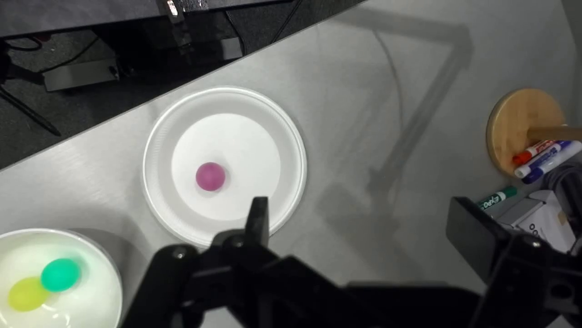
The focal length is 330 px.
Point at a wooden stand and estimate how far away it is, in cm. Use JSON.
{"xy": [523, 118], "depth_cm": 57.6}
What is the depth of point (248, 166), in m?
0.48
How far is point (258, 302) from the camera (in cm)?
9.8
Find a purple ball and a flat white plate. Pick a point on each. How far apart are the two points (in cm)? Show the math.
Purple ball: at (211, 176), depth ≈ 43.9 cm
Flat white plate: at (254, 141), depth ≈ 48.0 cm
Difference in the image plane ≈ 7.2 cm
Depth difference = 48.0 - 43.9 = 4.1 cm
Straight-line distance = sqrt(difference in the image plane^2 + depth difference^2) = sqrt(7.2^2 + 4.1^2) = 8.3 cm
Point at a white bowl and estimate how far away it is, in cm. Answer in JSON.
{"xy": [98, 291], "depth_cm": 43.5}
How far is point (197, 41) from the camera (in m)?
1.18
